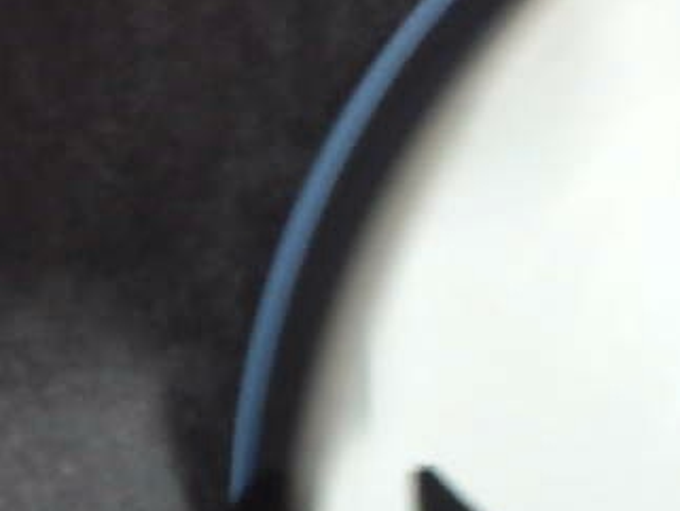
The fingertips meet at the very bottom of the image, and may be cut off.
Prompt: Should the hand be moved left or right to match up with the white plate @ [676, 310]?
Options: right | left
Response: right

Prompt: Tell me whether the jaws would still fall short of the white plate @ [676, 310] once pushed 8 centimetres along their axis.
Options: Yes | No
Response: No

